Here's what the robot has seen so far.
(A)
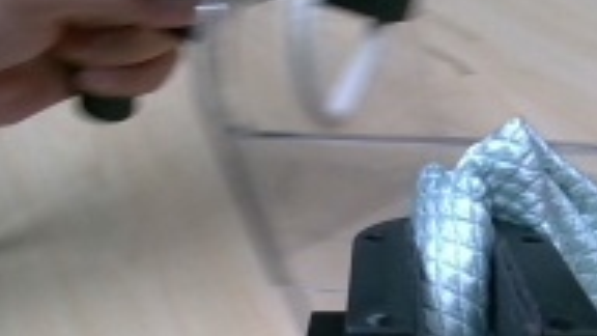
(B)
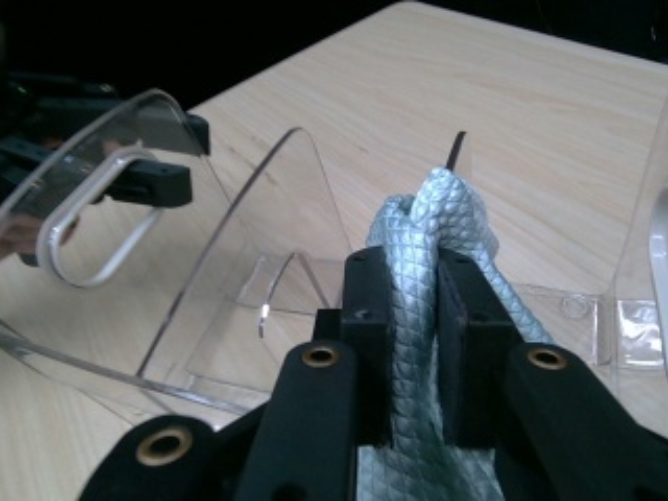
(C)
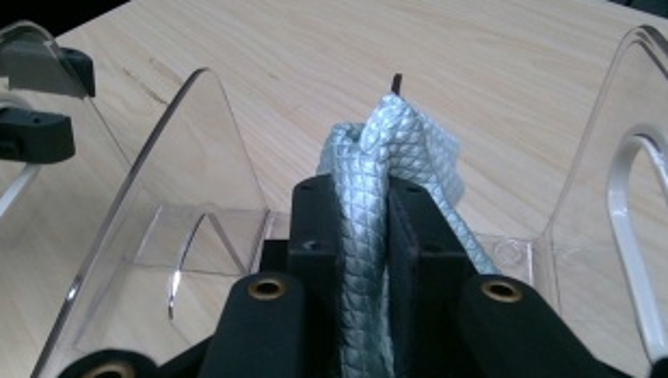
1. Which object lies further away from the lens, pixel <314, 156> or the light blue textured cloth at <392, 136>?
pixel <314, 156>
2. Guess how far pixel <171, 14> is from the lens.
0.465 m
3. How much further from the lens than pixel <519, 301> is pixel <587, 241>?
0.200 m
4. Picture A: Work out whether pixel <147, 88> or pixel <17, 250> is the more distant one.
pixel <17, 250>
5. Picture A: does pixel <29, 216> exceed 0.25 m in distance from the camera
yes
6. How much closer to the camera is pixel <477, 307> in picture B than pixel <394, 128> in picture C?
0.044 m
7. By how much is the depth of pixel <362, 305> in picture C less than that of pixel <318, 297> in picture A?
0.170 m
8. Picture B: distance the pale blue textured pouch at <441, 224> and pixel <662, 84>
0.396 m
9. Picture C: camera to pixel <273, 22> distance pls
0.439 m
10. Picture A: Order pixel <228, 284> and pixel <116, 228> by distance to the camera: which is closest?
pixel <228, 284>
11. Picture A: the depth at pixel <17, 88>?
0.265 m
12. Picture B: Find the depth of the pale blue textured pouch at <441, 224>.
0.115 m
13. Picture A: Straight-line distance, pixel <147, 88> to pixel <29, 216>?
0.127 m
